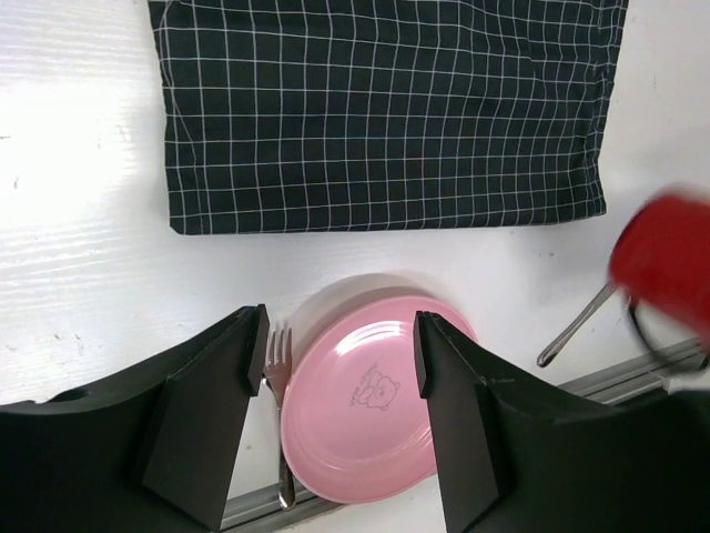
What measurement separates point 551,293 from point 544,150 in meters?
0.157

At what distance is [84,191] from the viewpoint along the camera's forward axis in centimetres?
26.7

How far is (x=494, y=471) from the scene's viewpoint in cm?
6.9

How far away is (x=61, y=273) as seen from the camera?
0.273 m

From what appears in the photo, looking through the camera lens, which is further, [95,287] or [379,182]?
[379,182]

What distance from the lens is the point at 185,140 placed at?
0.278 meters

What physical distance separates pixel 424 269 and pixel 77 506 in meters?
0.348

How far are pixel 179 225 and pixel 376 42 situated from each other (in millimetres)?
188

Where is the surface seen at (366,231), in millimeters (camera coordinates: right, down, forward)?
(9, -32, 357)

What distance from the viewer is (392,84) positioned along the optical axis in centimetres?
32.5

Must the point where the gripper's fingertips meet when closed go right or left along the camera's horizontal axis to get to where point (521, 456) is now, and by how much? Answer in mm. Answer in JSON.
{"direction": "right", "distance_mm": 28}

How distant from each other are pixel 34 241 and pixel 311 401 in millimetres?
233

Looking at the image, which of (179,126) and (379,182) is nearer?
(179,126)

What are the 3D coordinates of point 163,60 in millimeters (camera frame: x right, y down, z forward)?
(-116, -127, 261)

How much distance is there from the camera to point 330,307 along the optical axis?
14.21 inches

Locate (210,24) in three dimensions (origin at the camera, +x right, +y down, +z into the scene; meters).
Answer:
(-0.089, -0.150, 0.264)

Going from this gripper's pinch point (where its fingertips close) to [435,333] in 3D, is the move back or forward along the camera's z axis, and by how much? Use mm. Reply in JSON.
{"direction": "back", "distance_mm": 28}

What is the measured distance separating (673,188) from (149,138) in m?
0.567

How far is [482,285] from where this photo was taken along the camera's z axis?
0.427m

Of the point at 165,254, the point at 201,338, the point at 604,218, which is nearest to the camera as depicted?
the point at 201,338

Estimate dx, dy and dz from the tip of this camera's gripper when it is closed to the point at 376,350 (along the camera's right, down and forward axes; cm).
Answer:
(2.5, 5.4, 23.8)

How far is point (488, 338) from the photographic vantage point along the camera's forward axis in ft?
1.471

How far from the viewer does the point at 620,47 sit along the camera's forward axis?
42.2cm

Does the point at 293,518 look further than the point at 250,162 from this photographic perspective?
Yes

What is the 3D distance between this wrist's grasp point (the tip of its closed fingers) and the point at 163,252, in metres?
0.194

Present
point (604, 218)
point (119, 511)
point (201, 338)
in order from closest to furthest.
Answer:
point (119, 511)
point (201, 338)
point (604, 218)

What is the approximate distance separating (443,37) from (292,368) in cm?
28.7
